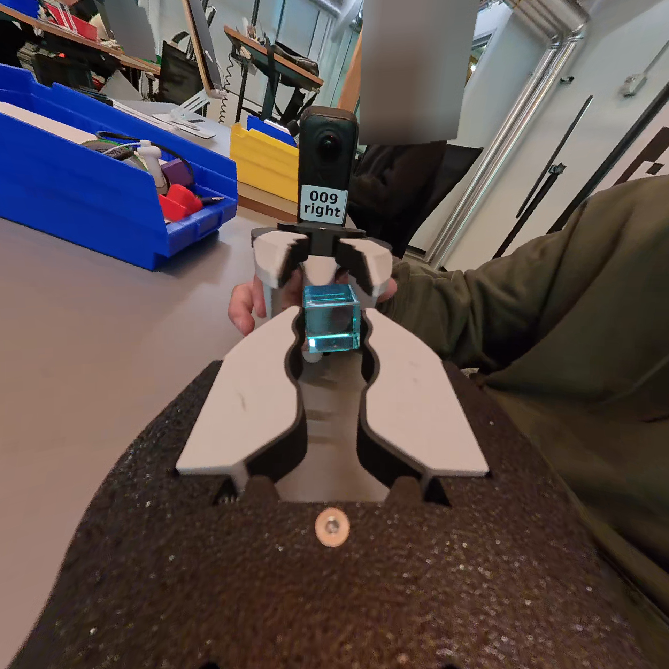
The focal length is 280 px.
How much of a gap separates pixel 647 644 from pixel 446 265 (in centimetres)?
419.2

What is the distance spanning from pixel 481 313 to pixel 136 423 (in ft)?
1.338

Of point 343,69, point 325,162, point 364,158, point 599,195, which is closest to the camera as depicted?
point 325,162

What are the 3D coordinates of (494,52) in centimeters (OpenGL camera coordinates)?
(171.9, 301.9, -300.7)

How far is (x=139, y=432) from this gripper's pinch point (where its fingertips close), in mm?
146

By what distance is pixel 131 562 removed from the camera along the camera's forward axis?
47 mm

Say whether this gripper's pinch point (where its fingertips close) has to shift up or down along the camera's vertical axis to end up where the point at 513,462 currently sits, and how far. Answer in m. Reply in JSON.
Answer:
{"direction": "down", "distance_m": 0.039}

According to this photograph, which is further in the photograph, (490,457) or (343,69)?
(343,69)

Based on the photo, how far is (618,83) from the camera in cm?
243.0

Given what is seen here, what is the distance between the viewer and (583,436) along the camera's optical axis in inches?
10.36

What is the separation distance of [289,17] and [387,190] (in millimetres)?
6569

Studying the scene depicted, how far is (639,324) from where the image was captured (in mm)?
261

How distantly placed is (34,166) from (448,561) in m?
0.390

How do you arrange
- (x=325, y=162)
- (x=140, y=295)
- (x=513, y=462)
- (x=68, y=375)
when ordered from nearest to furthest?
1. (x=513, y=462)
2. (x=68, y=375)
3. (x=325, y=162)
4. (x=140, y=295)

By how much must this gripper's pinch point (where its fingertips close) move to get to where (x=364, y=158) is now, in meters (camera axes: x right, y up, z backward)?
(0.122, 0.693, -0.980)

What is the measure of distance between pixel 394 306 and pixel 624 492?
0.852ft

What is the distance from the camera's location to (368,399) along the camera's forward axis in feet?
0.259

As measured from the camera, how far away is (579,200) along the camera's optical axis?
0.643 m

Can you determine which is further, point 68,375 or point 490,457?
point 68,375

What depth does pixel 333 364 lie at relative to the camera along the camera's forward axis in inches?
11.83

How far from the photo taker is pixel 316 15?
4889 mm

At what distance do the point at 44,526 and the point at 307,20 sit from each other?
7.357 metres

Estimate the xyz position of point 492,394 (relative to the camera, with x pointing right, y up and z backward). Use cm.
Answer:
(19.6, -7.4, -34.8)

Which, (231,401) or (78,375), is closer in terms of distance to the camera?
(231,401)

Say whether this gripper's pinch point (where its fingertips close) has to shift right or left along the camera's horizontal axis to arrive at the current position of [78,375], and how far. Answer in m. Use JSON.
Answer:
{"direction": "left", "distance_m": 0.172}

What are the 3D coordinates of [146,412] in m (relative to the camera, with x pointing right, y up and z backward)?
(-0.126, -0.052, -0.188)

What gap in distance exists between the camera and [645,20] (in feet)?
7.628
